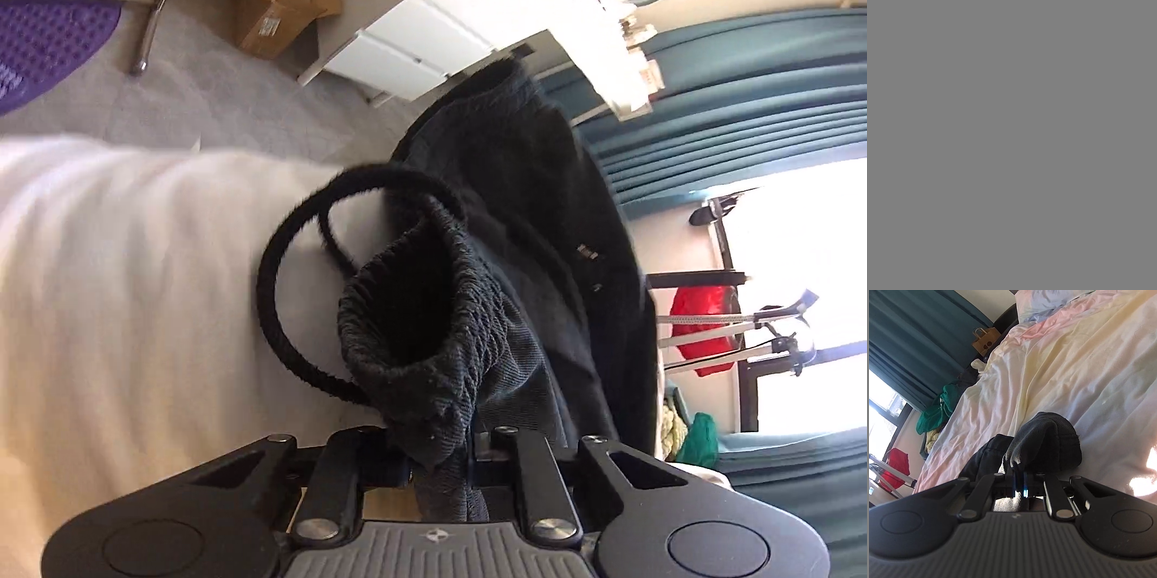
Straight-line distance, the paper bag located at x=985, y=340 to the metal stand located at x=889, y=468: 137.0 cm.
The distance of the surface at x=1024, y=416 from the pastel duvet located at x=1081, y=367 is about 13.1 cm.
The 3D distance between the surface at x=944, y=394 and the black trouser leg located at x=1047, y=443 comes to 124.1 cm.
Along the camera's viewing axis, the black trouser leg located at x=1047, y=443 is 12.7 cm out.
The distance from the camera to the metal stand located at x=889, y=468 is 94.5 cm.
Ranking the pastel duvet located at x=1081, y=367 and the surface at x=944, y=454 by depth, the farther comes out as the surface at x=944, y=454.
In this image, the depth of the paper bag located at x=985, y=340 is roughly 135.6 cm.
